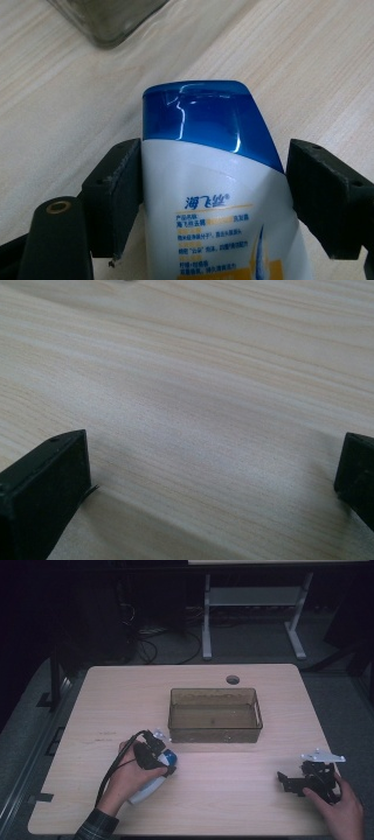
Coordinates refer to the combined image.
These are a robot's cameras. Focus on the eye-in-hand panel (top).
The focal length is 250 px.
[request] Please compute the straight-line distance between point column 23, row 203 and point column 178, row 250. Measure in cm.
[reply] 8.0 centimeters
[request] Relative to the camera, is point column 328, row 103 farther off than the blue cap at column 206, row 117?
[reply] yes
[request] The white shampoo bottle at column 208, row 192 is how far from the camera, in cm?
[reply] 7.3 centimeters
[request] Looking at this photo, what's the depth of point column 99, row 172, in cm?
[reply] 7.1 centimeters
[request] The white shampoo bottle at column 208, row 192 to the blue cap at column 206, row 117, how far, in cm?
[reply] 2.4 centimeters
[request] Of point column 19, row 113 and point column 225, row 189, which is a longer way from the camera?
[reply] point column 19, row 113
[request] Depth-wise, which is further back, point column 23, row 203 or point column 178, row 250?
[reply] point column 23, row 203
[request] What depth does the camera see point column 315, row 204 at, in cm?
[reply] 7.7 centimeters
